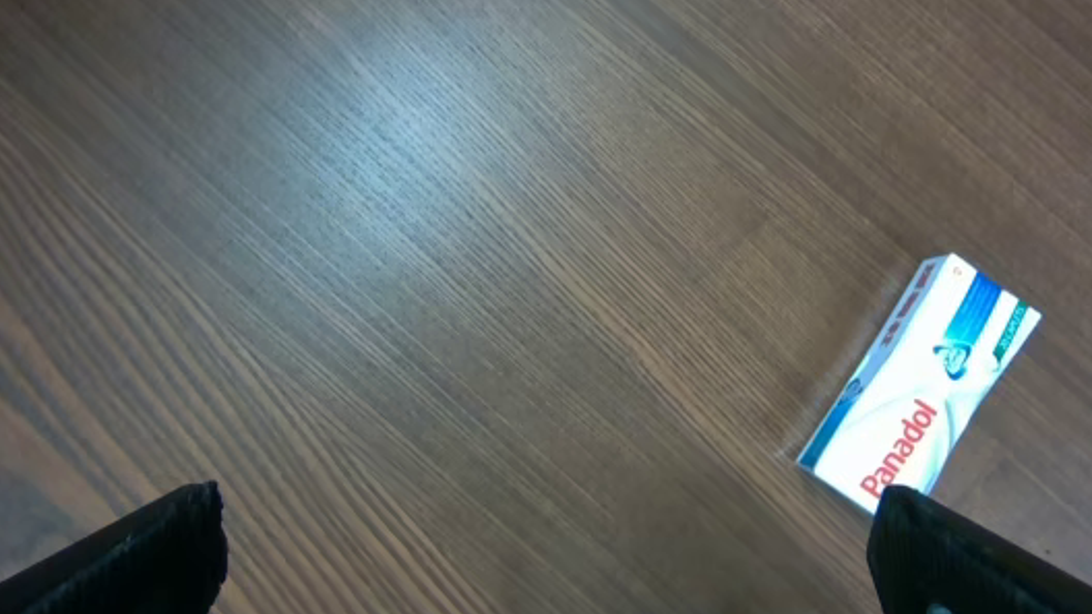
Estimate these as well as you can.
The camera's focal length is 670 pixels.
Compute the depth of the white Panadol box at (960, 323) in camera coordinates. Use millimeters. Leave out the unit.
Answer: 300
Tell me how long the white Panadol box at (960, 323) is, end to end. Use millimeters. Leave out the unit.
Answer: 119
